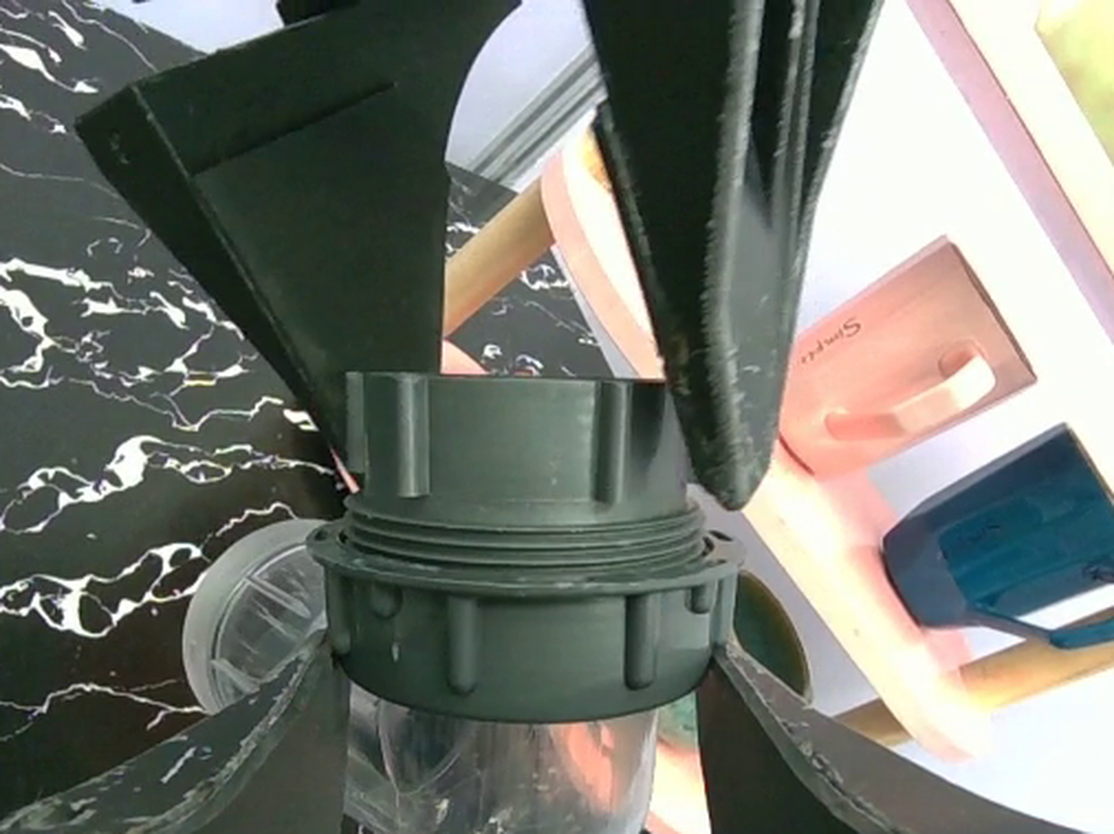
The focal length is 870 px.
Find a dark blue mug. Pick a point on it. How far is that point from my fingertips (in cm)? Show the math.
Where the fingertips would meet: at (531, 649), depth ≈ 14.9 cm
Dark blue mug: at (1029, 533), depth ≈ 42.1 cm
Forward = object depth − fingertip depth = 42.1 − 14.9 = 27.2 cm
Right of the fingertips ≈ 24.2 cm
Down from the fingertips ≈ -2.1 cm
Distance = √(forward² + right² + down²) = √(27.2² + 24.2² + (-2.1)²) = 36.5 cm
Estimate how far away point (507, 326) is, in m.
0.714
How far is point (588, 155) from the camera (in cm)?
41.4
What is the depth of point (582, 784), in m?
0.132
